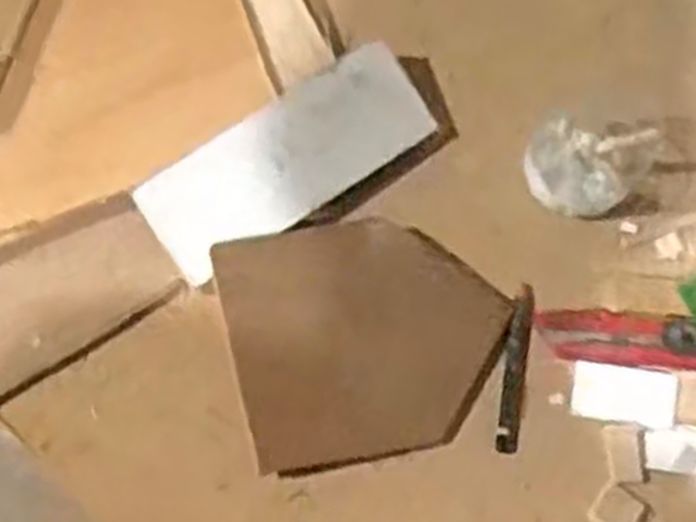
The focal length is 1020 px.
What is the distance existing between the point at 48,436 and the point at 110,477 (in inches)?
1.72

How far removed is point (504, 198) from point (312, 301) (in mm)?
142

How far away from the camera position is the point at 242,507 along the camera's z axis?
0.550 metres

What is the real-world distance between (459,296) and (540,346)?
0.054 metres

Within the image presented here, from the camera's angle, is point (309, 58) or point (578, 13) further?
point (578, 13)

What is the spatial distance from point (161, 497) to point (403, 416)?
14.5 centimetres

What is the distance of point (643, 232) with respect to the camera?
2.152 ft

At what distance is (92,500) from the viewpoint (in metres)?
0.542

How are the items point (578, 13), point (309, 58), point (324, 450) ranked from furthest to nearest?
point (578, 13)
point (309, 58)
point (324, 450)

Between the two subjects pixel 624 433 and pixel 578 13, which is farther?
pixel 578 13

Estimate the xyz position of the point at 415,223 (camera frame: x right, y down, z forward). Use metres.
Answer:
(0.039, -0.021, 0.626)

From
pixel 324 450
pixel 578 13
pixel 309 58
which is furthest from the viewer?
pixel 578 13

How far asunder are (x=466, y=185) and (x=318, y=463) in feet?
0.646

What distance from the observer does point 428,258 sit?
2.038 ft

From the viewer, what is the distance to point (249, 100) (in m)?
0.630

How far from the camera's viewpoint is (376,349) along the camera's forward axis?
595 millimetres

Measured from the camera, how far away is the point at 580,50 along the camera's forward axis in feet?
2.308

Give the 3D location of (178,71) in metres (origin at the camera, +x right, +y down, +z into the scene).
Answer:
(-0.104, -0.115, 0.625)

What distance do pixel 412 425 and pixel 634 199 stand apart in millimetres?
204

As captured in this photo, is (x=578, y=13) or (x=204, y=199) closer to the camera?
(x=204, y=199)

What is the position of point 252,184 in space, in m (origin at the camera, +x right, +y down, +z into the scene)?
(-0.056, -0.044, 0.593)

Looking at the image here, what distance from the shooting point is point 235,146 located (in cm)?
59.6

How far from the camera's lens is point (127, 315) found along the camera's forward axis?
58.0 centimetres
